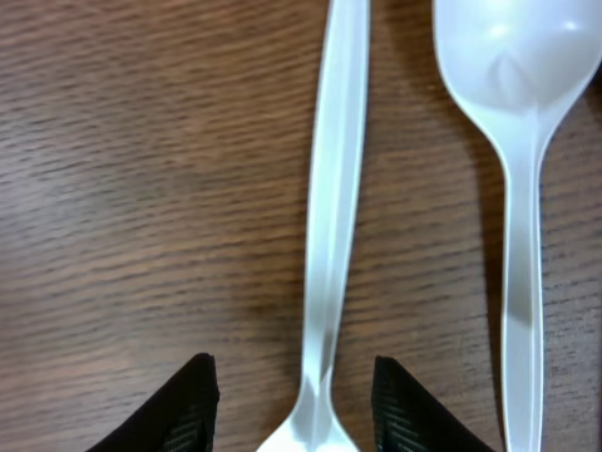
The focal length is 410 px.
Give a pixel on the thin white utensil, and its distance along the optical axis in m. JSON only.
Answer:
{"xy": [332, 188], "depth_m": 0.102}

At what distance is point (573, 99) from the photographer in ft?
0.30

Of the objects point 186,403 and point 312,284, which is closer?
point 186,403

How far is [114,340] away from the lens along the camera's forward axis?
0.367 feet

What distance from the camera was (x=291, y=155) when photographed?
101 mm

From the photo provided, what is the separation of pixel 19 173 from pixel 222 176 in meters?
0.05

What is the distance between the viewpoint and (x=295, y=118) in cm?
9.9

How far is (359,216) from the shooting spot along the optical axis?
105 millimetres

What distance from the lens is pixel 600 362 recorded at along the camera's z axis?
116mm

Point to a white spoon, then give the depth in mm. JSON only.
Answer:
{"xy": [521, 63], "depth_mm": 90}

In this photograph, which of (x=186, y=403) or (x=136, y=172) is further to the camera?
(x=136, y=172)

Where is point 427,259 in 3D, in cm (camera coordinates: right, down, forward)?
(3.3, 0.9, 10.8)

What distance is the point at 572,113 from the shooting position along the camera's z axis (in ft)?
0.33

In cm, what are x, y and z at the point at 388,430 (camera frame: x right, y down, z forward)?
(1.7, 4.0, 8.0)

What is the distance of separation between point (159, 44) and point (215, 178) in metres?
0.03

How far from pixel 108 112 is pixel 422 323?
9.8 cm

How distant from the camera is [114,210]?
103 millimetres

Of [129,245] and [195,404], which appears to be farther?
[129,245]

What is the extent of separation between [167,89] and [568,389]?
0.14 m
